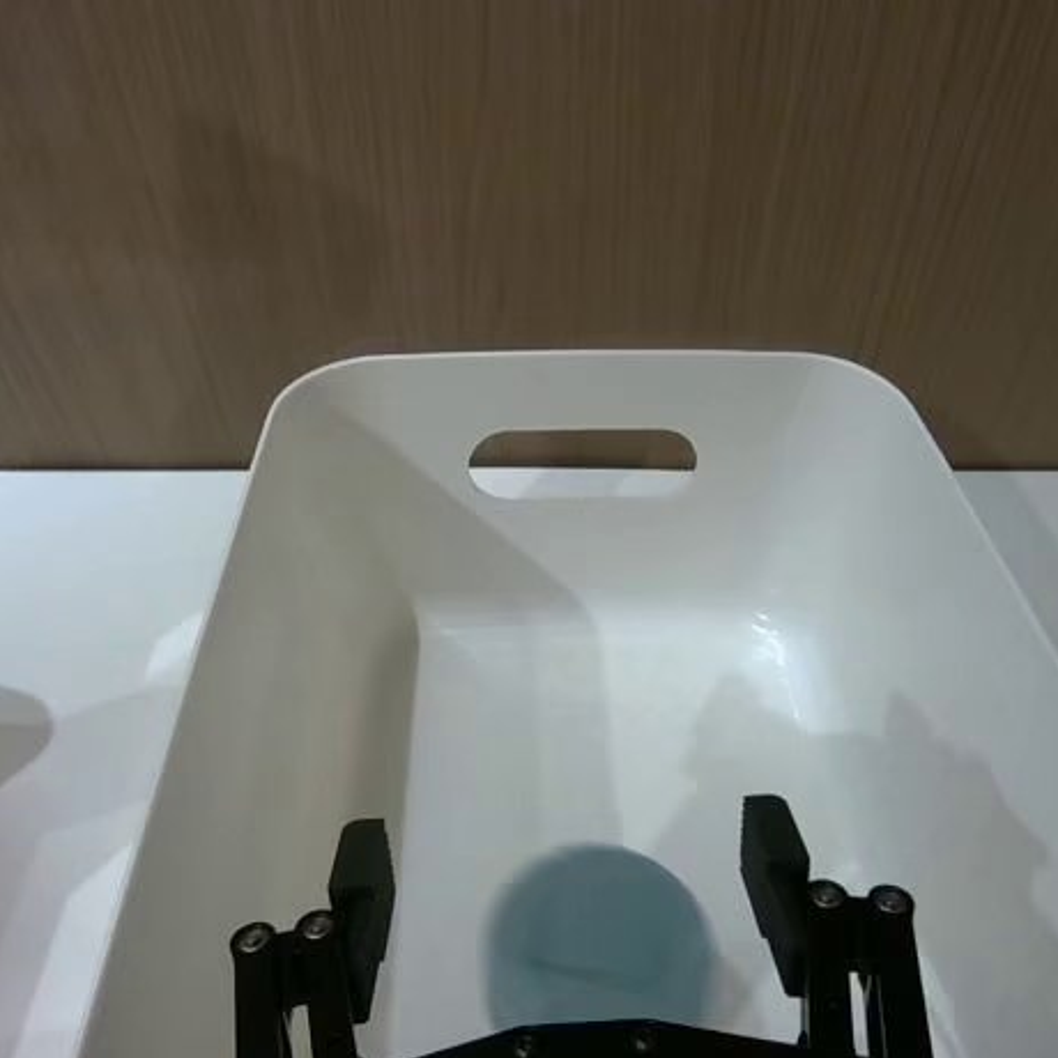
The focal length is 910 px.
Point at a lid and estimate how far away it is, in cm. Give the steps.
Location: (594, 941)
Edges: (489, 939), (709, 931)
Apparent size = √((709 − 489)² + (939 − 931)²) = 220 px
True size ≈ 6.9 cm
Depth = focal length × true size / apparent size = 910 × 6.9 / 220 = 28.5 cm
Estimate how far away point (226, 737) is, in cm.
21.7
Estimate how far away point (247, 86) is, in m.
0.32
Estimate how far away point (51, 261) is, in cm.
36.3
